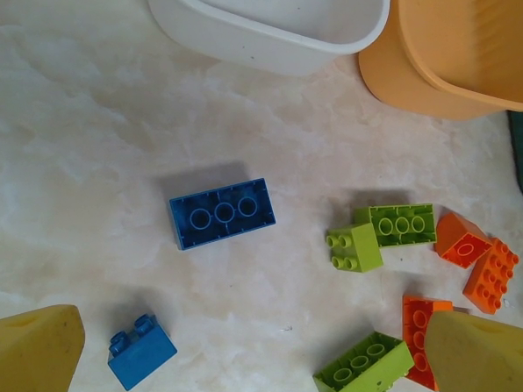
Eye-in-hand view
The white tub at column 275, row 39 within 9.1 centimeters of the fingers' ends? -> nope
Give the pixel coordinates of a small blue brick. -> column 141, row 351
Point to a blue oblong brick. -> column 222, row 213
